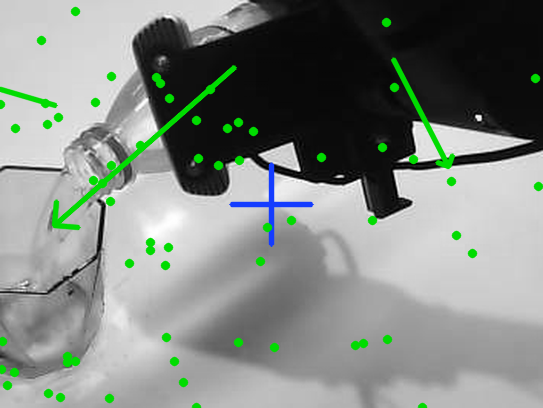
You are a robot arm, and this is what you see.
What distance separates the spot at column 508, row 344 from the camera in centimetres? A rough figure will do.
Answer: 46
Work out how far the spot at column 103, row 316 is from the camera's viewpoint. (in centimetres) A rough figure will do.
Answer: 43
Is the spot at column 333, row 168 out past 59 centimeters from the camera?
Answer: no
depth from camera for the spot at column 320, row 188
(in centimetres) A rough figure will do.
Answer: 52
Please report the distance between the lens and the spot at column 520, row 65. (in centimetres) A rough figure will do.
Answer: 23
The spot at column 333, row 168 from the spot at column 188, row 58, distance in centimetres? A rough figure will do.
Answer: 9
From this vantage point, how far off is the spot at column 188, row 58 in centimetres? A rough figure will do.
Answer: 28
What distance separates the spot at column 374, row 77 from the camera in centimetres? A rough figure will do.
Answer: 29
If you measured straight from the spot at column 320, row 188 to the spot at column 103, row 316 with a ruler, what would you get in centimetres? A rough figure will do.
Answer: 19
